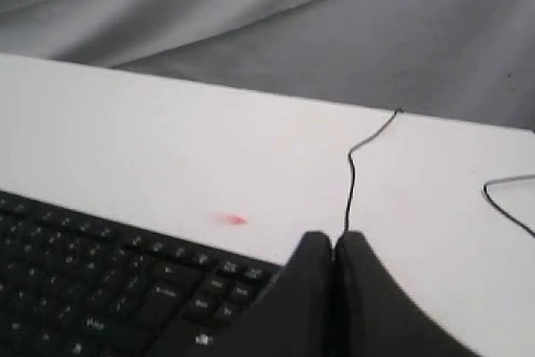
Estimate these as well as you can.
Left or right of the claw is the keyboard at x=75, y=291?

left

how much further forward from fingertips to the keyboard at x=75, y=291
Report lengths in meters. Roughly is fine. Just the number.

0.21

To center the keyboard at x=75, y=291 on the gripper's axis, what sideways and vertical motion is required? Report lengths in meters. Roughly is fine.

left by 0.17, down by 0.14

